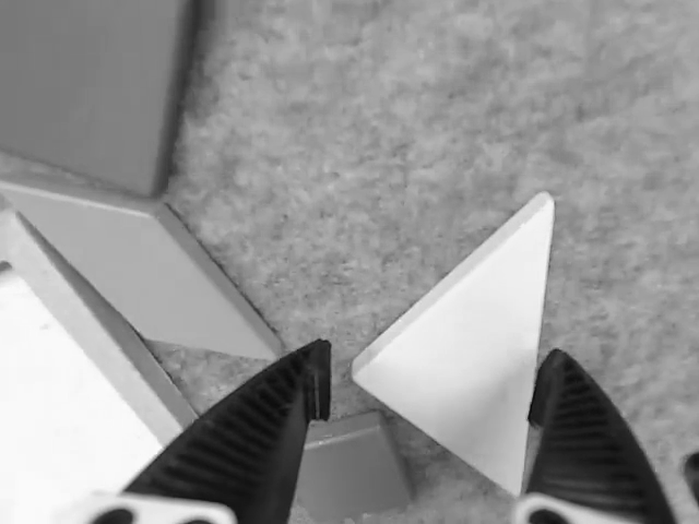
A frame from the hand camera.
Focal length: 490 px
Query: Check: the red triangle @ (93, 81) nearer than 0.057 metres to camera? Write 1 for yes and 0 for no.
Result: 0
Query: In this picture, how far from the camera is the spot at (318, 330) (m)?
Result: 0.135
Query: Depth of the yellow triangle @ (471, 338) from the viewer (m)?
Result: 0.128
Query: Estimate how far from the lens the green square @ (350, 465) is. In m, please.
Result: 0.150
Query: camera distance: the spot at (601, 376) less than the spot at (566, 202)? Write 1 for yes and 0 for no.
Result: 0
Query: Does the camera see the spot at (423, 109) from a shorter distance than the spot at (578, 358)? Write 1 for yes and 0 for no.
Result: 1
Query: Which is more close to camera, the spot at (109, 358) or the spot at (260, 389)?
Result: spot at (260, 389)
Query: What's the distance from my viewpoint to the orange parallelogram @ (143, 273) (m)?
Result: 0.121
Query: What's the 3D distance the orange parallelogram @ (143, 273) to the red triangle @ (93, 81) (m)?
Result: 0.045
